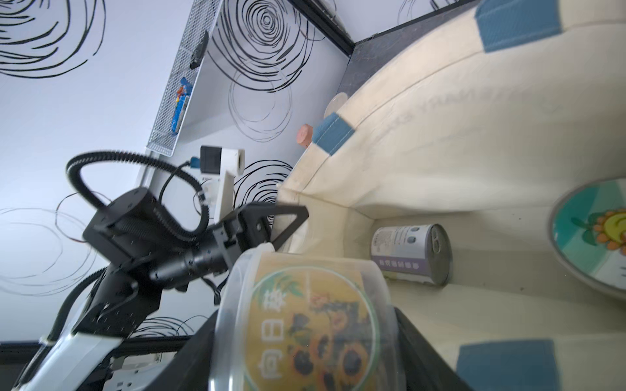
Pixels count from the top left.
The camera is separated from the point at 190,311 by 71.4 cm.
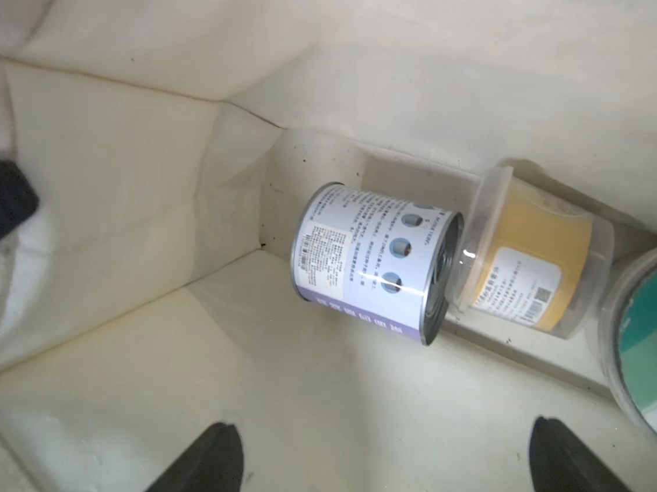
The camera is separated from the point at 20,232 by 13.8 cm.
